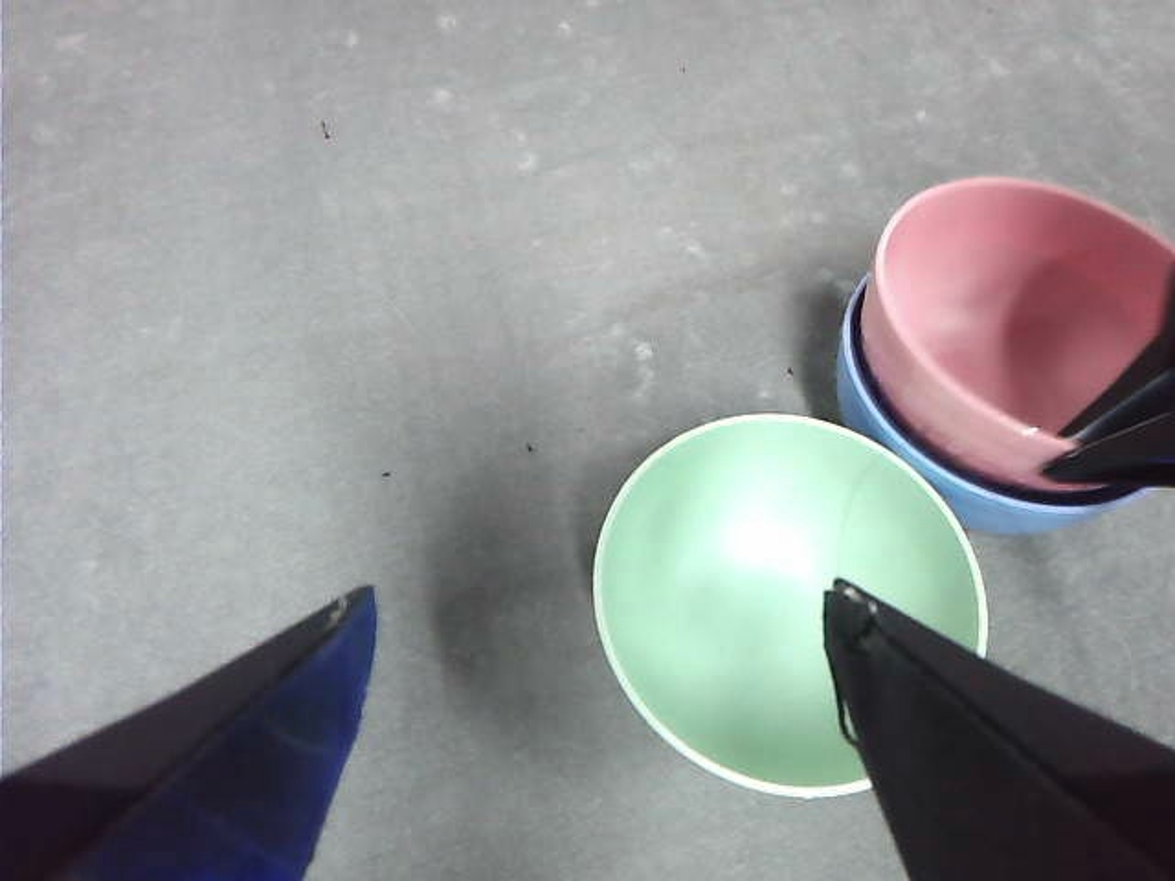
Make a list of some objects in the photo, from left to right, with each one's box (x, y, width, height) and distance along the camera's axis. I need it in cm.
green plate: [593, 415, 393, 382]; 38.7 cm
blue bowl: [837, 281, 303, 253]; 33.6 cm

